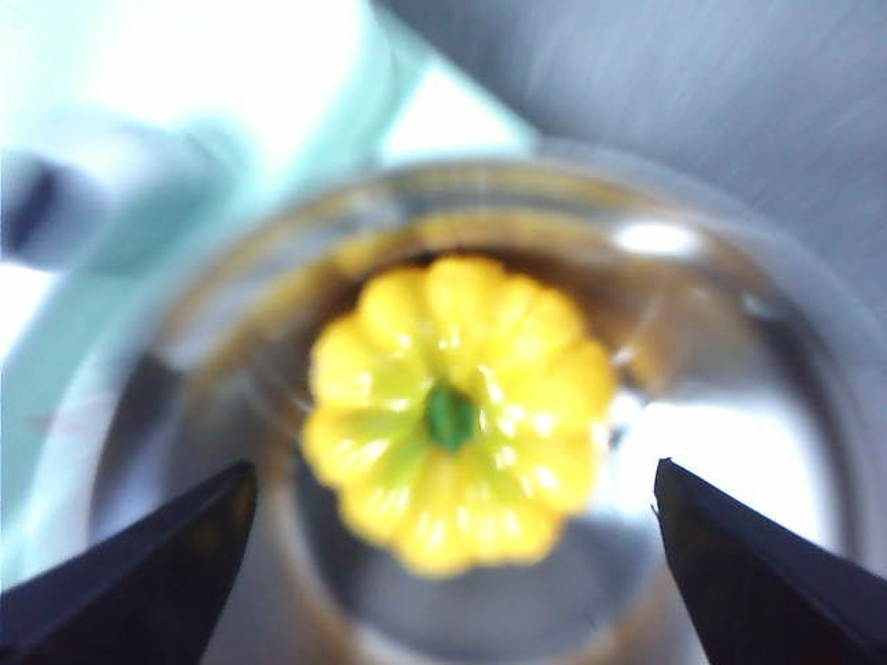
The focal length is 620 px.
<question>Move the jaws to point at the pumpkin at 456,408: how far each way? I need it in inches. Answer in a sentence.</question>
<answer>Adjust 0.0 inches to the left and 0.2 inches up.</answer>
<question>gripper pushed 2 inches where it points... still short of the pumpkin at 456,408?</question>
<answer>No.</answer>
